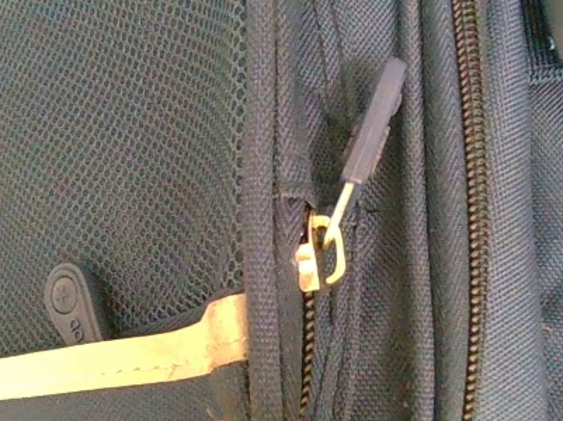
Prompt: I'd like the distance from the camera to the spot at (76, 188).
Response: Depth: 11.4 centimetres.

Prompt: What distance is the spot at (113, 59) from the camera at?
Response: Its depth is about 11.1 centimetres.

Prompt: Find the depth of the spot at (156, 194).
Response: Depth: 10.6 centimetres.

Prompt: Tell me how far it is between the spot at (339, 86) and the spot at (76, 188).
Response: Just about 5.7 centimetres.

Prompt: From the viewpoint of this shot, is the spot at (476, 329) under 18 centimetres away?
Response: Yes

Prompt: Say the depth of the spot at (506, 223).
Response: I'd say 11.8 centimetres.

